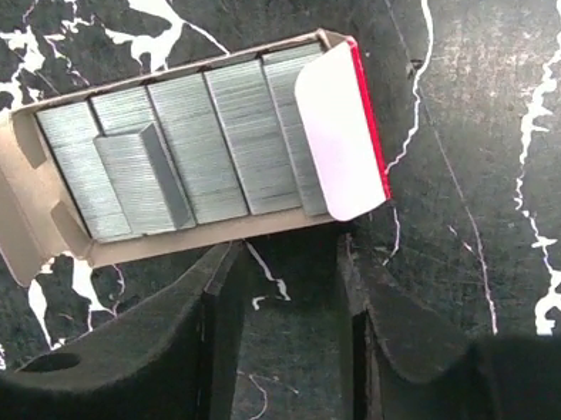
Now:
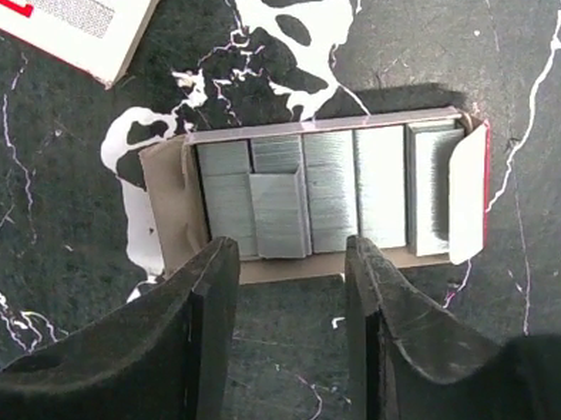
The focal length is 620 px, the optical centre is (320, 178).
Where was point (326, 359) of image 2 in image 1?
[258, 346]
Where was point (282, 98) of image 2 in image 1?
[125, 48]
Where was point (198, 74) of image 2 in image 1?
[27, 32]
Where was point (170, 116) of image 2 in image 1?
[12, 84]
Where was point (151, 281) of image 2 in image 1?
[46, 270]
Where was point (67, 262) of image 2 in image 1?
out of view
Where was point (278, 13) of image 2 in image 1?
out of view
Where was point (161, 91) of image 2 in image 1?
out of view
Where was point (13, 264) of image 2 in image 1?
out of view
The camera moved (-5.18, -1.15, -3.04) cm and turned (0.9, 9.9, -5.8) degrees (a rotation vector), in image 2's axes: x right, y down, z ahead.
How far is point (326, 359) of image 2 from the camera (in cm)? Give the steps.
In image 1: (258, 346)
Lens distortion: small
Corrected for the turn = (258, 346) rotated by (-0.9, -9.9, 5.8) degrees = (128, 350)
Shift in x = 128 - 326 = -198 px
Pixels from centre = 128 - 320 = -192 px
Depth = (focal length × move right - pixels from centre × move ahead) / shift = (620 × (-5.18) - (-192) × (-3.04)) / (-198) = (-3211.6 - 583.68) / (-198) = -3795.28 / (-198) = 19.2 cm
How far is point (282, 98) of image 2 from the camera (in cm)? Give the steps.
In image 1: (125, 48)
Lens distortion: small
Corrected for the turn = (125, 48) rotated by (-0.9, -9.9, 5.8) degrees = (16, 23)
Shift in x = 16 - 282 = -266 px
Pixels from centre = 16 - 320 = -304 px
Depth = (focal length × move right - pixels from centre × move ahead) / shift = (620 × (-5.18) - (-304) × (-3.04)) / (-266) = (-3211.6 - 924.16) / (-266) = -4135.76 / (-266) = 15.5 cm
